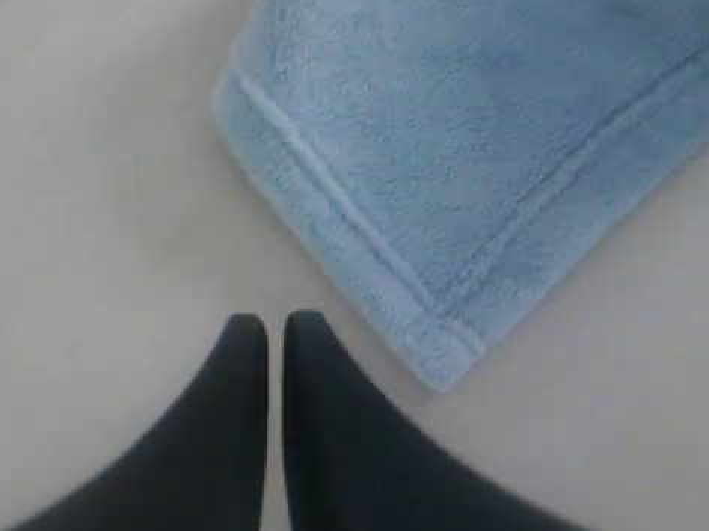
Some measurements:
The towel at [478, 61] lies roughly 6 inches from the fingertips.
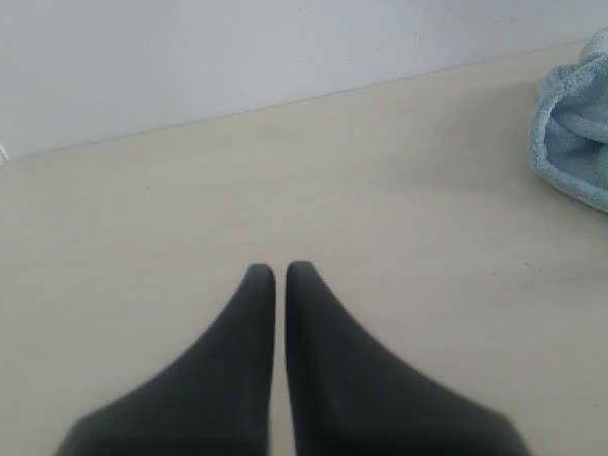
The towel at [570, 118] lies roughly 15 inches from the fingertips.
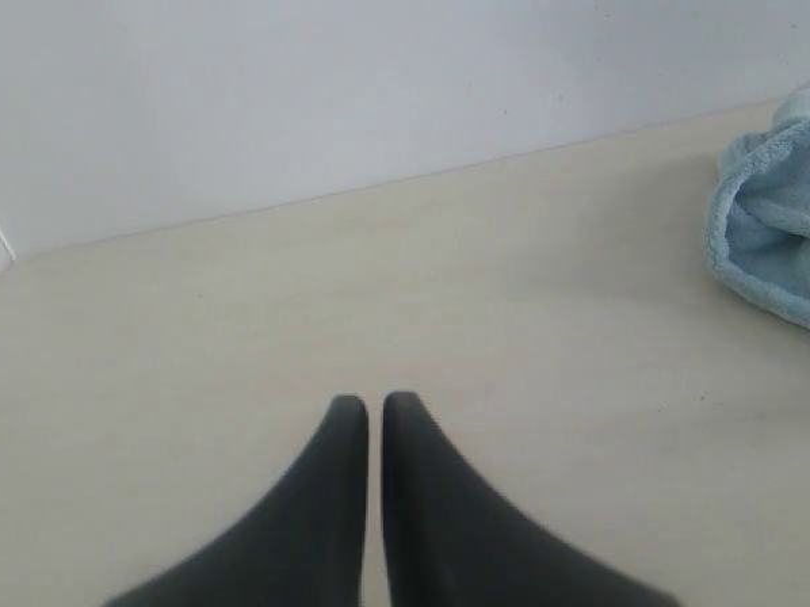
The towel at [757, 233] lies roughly 16 inches from the fingertips.
